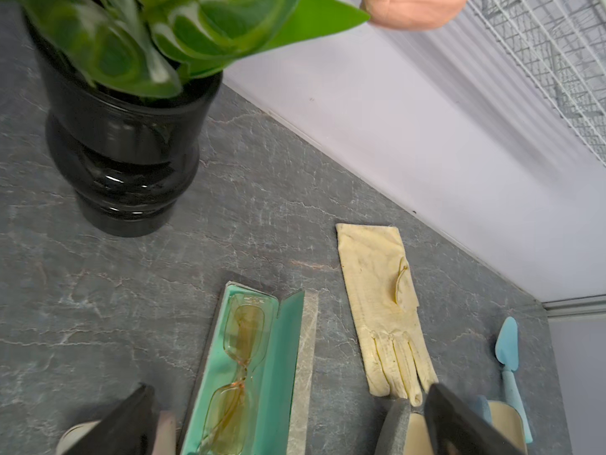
Is 560 millimeters more than the distance from the fingertips to the soiled cream glove at 380,289? (Y/N)
Y
Is 100 millimeters more than the distance from the fingertips to the black vase at 124,149? (Y/N)
N
